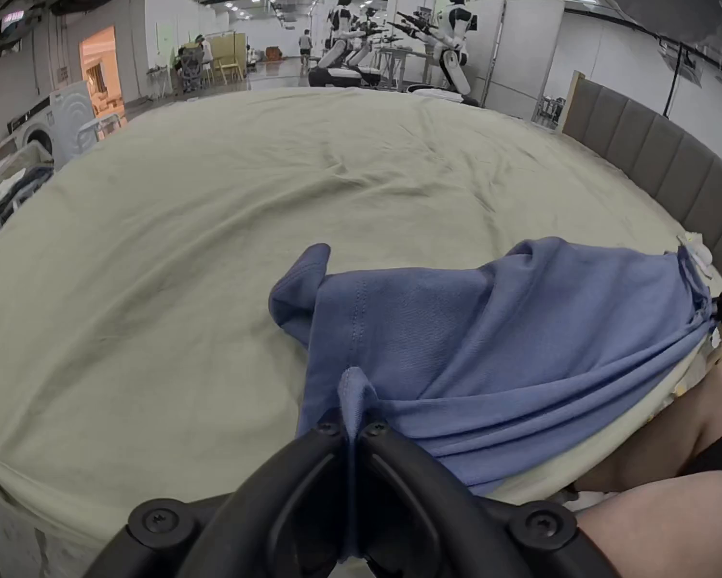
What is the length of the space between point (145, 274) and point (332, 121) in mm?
404

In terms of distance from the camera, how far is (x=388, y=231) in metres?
0.201

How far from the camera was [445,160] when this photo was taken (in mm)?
327

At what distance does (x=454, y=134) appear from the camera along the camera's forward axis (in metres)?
0.445

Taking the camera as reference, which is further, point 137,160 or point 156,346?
point 137,160

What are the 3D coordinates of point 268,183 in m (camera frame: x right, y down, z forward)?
(-0.088, -0.102, 0.242)

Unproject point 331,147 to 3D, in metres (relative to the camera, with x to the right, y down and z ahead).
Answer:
(-0.037, -0.181, 0.320)

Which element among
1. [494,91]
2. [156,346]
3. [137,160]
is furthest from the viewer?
[494,91]

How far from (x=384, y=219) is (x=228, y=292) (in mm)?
128

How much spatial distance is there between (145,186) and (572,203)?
1.862 feet

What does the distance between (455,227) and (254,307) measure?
0.541ft

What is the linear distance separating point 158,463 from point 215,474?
0.029 meters

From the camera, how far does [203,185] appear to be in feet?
0.782

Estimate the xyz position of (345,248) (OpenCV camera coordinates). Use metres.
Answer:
(-0.011, -0.027, 0.184)

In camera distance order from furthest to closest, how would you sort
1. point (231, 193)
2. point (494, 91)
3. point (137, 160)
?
point (494, 91), point (137, 160), point (231, 193)

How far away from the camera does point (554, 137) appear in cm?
80.5

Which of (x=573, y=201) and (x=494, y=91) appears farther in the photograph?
(x=494, y=91)

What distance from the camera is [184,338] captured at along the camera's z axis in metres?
0.125

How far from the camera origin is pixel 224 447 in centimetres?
9.3

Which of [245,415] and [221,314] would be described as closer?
[245,415]

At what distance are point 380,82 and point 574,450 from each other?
18.314ft

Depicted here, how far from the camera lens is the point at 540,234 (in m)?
0.229

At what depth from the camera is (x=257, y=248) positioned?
177mm
